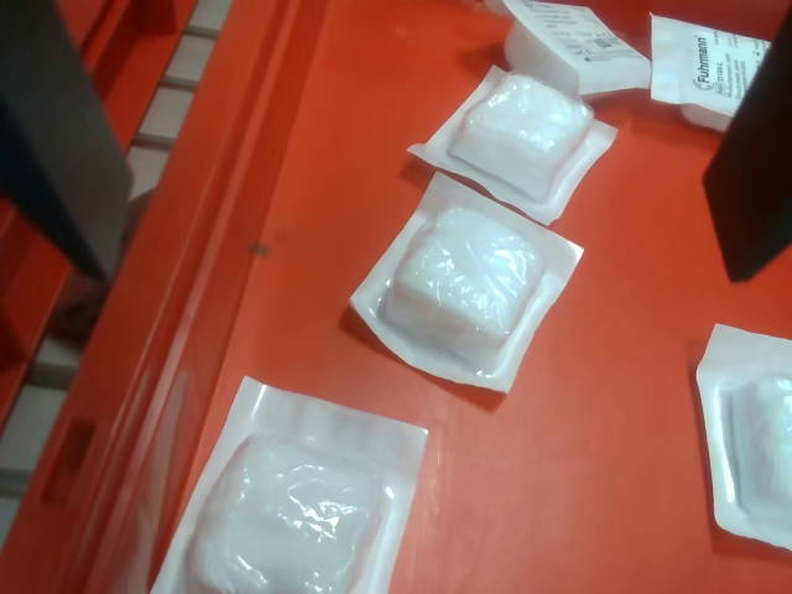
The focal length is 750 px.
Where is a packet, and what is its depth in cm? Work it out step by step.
Position in the image: (463, 287)
Edge pixels: (389, 248), (534, 327)
Size in pixels = sqrt((534 - 389)^2 + (327 - 248)^2) = 165 px
Actual size ≈ 6.7 cm
Distance from the camera = focal length * actual size / size in pixels = 750 * 6.7 / 165 = 30.5 cm
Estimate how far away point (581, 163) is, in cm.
35.4
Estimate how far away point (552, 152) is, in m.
0.328
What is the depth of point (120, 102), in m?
0.333
